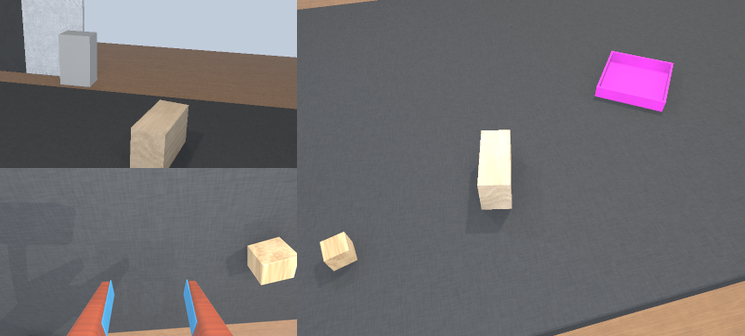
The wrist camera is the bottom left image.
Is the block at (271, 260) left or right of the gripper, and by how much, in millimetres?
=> 114 millimetres right, more or less.
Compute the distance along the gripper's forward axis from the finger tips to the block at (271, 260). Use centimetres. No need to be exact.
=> 5 centimetres from the fingertips.
